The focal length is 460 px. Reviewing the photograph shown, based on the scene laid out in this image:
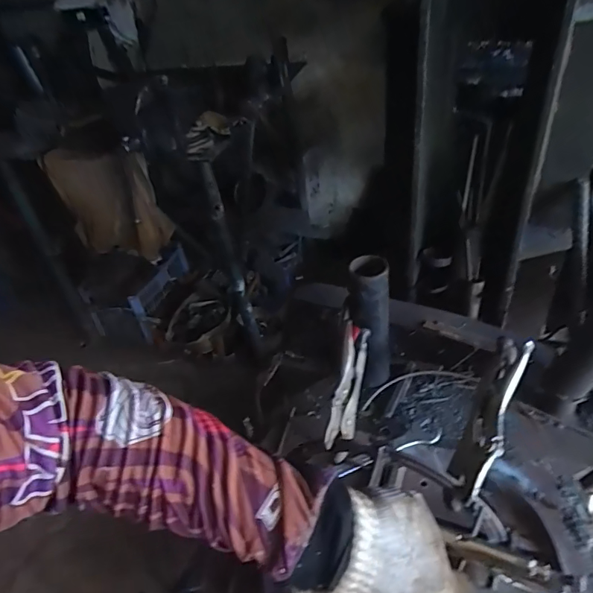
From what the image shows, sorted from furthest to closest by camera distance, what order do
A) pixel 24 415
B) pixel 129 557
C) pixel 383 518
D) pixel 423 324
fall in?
pixel 129 557 → pixel 423 324 → pixel 383 518 → pixel 24 415

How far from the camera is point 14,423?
285mm

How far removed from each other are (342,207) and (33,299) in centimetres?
143.9

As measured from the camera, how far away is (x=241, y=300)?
1554 mm

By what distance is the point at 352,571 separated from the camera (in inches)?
11.55

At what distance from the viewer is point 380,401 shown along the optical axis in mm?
675

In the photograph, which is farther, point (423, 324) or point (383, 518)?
point (423, 324)

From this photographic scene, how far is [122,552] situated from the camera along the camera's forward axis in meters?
1.338

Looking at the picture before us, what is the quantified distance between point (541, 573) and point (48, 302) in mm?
2044

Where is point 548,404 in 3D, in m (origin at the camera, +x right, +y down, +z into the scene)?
(0.359, 0.154, 0.657)

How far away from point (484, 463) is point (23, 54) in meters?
2.403

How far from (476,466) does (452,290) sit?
36.7 centimetres

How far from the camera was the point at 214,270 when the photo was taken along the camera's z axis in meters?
2.045

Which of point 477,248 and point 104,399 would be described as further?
point 477,248

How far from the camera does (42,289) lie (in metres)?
1.988

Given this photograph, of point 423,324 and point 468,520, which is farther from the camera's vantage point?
point 423,324

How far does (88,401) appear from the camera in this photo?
322 millimetres

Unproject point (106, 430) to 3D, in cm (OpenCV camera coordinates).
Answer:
(-12.9, 9.1, 31.2)

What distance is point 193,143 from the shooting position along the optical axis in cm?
121.5

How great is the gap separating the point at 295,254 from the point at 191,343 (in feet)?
2.086

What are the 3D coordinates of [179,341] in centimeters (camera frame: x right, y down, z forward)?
(-45.5, 17.6, 180.1)

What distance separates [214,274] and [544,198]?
1.489 m

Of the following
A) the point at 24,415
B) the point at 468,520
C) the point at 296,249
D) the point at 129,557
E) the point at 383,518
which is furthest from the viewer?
the point at 296,249
